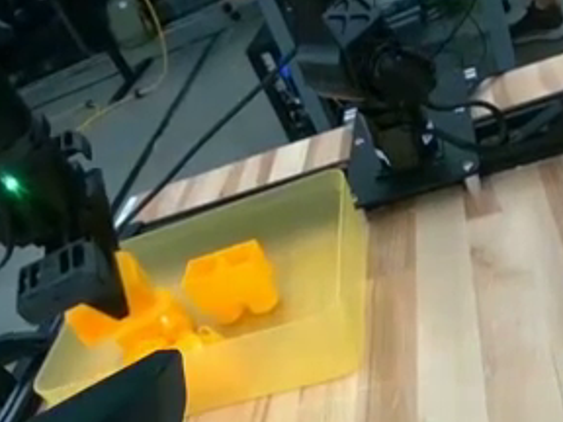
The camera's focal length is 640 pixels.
Q: What's the yellow plastic building brick at (229, 278)'s width? Answer in inches.
A: 2.8 in
Q: The yellow plastic building brick at (229, 278) — depth? Answer in inches.
A: 20.3 in
Q: From the camera, how far is the yellow bin? Answer in inches.
A: 17.0 in
